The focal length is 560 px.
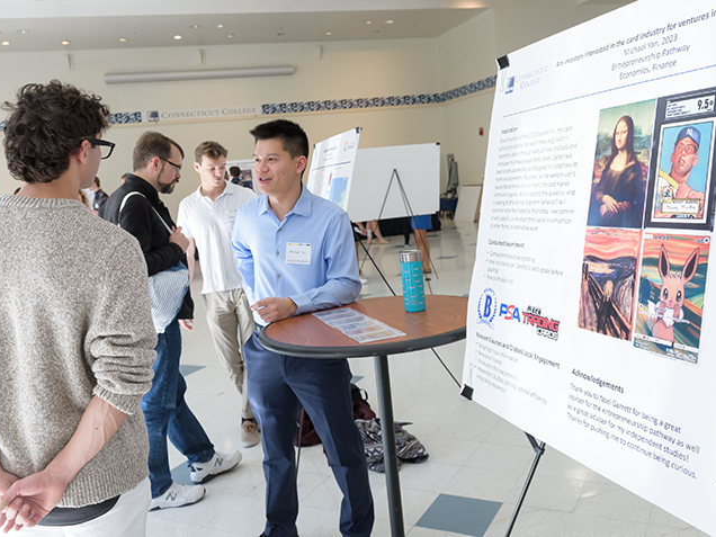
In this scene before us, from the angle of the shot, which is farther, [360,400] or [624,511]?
[360,400]

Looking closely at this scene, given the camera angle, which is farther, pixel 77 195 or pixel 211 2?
pixel 211 2

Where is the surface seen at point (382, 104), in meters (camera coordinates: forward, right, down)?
(13.48, 0.58, -3.94)

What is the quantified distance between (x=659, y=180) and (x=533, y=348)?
403 millimetres

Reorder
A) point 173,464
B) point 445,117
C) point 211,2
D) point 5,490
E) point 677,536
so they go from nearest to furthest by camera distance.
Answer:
point 5,490 < point 677,536 < point 173,464 < point 211,2 < point 445,117

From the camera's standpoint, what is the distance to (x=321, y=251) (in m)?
2.08

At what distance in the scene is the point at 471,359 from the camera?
128cm

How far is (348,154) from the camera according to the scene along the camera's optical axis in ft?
12.9

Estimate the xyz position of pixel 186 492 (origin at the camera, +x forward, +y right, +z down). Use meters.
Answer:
(2.45, -0.74, 0.97)

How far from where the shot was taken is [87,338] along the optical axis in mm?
1139

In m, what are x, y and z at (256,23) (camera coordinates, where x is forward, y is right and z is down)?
(10.83, -1.95, -4.70)

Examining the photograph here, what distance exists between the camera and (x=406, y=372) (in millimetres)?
3789

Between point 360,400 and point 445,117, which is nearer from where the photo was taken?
point 360,400

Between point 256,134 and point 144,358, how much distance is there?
1.27 m

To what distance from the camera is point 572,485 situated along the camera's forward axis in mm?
2230

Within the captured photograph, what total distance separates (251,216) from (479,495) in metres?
1.43

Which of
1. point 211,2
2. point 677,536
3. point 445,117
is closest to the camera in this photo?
point 677,536

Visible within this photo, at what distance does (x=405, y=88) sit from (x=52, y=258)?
13.3m

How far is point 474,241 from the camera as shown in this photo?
965 centimetres

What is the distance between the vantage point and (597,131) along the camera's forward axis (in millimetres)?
943

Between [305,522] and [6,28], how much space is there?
10684 millimetres

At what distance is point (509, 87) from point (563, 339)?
1.80ft

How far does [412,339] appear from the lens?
5.15 feet
